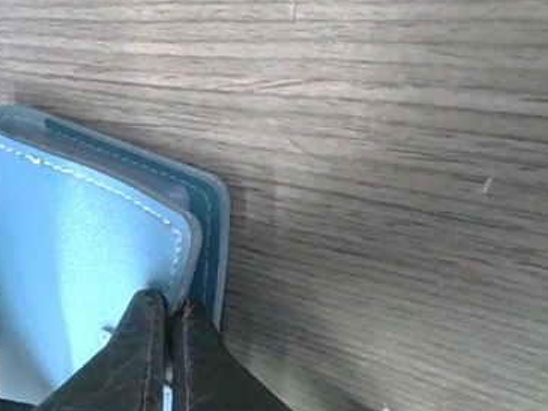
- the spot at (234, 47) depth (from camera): 12.7 centimeters.
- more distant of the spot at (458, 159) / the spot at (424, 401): The spot at (424, 401).
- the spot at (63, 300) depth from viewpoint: 16.1 centimeters.
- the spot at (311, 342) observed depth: 14.5 centimeters.
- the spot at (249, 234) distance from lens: 14.3 centimeters.
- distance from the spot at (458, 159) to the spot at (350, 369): 5.4 centimeters.
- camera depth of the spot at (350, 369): 14.2 centimeters.
